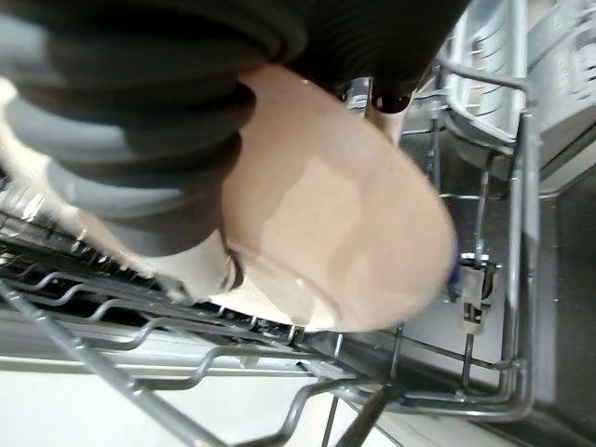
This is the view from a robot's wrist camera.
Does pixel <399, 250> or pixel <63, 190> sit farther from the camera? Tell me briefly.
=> Pixel <399, 250>.
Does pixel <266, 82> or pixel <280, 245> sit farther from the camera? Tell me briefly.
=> Pixel <280, 245>.
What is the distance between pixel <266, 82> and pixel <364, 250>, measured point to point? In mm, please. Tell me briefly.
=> Around 56 millimeters, point to point.
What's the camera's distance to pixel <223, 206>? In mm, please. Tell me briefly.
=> Somewhere near 83 millimeters.
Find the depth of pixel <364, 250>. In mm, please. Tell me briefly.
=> Around 94 millimeters.
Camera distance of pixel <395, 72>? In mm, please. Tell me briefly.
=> About 78 millimeters.
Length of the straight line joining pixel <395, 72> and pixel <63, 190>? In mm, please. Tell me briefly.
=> Around 83 millimeters.
